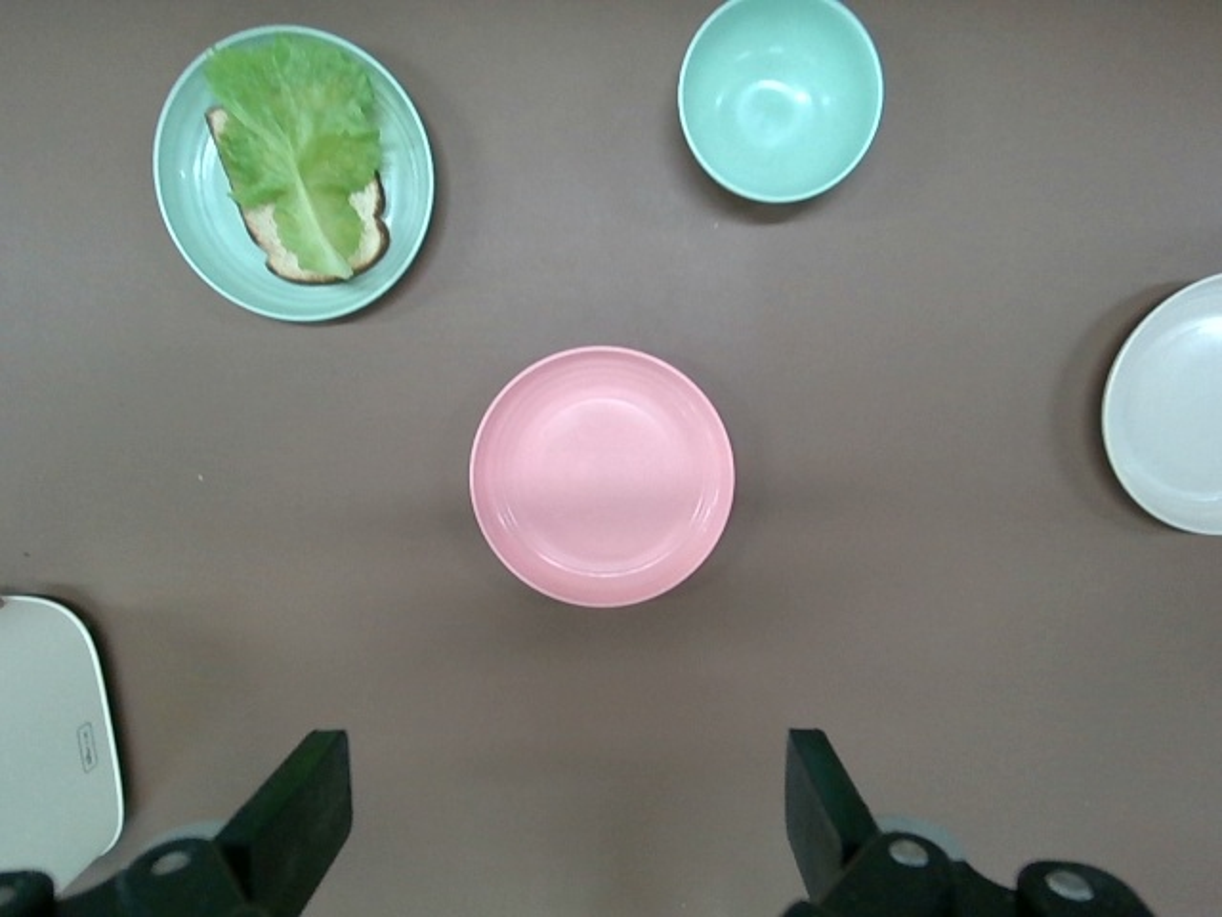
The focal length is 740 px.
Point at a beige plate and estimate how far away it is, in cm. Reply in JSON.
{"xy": [1169, 405], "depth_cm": 55.6}
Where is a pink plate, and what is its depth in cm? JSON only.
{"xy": [602, 480], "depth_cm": 57.7}
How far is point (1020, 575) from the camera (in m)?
0.589
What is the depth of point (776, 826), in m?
0.625
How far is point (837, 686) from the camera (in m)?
0.605
